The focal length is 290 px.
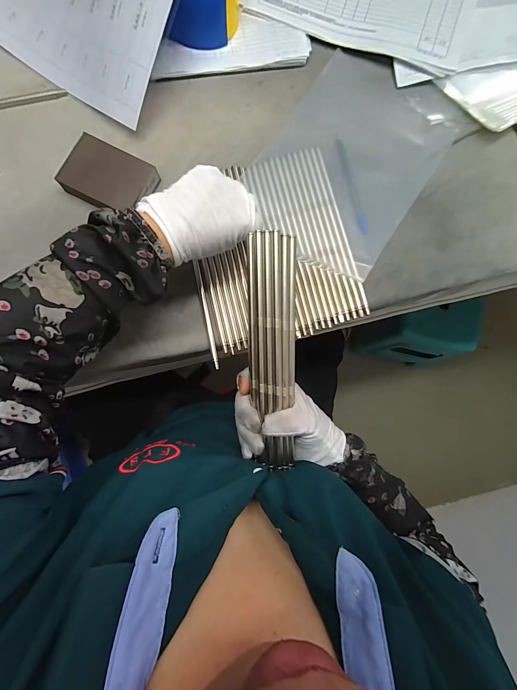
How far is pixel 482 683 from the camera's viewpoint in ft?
0.524

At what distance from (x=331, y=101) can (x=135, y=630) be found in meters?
0.542

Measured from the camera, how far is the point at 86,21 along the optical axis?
358mm

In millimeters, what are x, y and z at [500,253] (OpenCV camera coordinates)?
(310, -117, 370)

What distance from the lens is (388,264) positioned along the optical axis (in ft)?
1.187

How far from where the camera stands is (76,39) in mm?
370

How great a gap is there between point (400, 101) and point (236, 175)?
0.247 m

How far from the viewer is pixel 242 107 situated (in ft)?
1.265

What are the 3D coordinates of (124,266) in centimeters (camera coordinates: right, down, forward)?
(-10.4, -6.1, 22.5)

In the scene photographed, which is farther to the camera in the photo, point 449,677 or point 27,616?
point 449,677

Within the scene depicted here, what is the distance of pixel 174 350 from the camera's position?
0.343 meters

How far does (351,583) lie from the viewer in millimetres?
167

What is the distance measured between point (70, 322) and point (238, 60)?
41.5 cm

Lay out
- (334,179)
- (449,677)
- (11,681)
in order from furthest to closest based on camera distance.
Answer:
(334,179), (449,677), (11,681)

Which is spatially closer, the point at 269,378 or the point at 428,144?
the point at 269,378

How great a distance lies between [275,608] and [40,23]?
0.678 m

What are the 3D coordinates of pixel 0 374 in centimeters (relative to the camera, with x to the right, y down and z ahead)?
(-17.1, 2.0, 19.2)

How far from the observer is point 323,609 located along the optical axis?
170 mm

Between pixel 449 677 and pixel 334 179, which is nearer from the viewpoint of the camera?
pixel 449 677

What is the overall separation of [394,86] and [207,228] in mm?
365

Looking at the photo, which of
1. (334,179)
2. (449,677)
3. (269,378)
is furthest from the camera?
(334,179)

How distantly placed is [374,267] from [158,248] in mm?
253

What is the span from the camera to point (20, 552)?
0.512 feet
